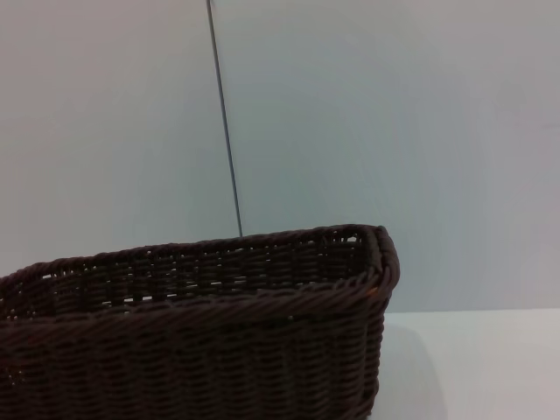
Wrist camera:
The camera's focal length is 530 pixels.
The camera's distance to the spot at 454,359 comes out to 44.8 centimetres.
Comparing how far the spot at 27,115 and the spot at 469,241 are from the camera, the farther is the spot at 27,115.
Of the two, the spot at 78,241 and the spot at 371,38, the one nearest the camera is the spot at 371,38.
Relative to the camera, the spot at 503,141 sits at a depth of 47.9 centimetres.
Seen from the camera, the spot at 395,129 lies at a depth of 50.0 centimetres.
